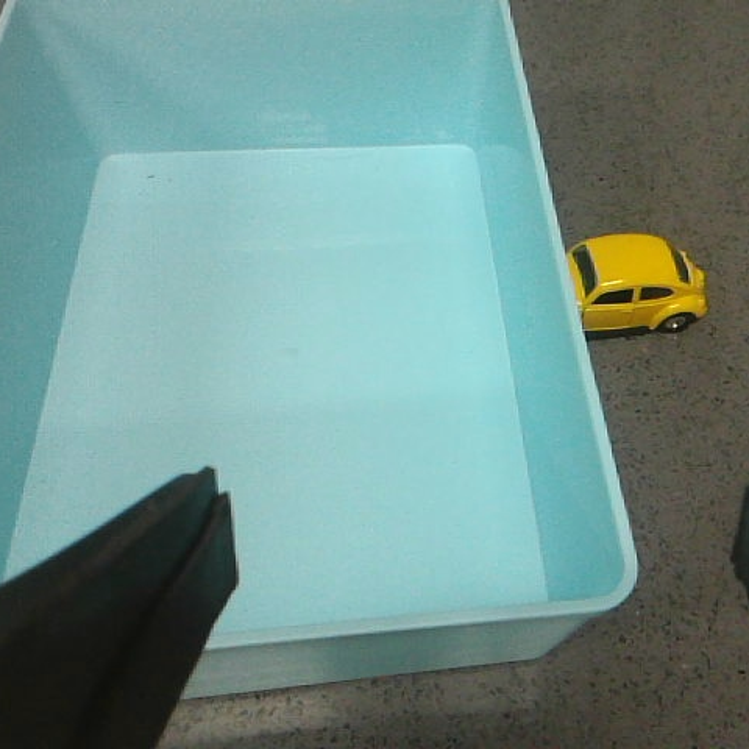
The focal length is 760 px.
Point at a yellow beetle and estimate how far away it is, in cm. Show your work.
Pixel: (635, 281)
Endpoints: (637, 234), (637, 326)
Span in the image = 326 - 234 = 92 px
Actual span ~ 4.6 cm
Depth = focal length * actual span / span in the image = 760 * 4.6 / 92 = 38.0 cm
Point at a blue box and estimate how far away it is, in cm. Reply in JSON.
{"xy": [275, 266], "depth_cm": 40.6}
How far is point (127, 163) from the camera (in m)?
0.439
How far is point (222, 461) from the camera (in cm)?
34.2
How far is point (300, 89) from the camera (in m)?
0.422
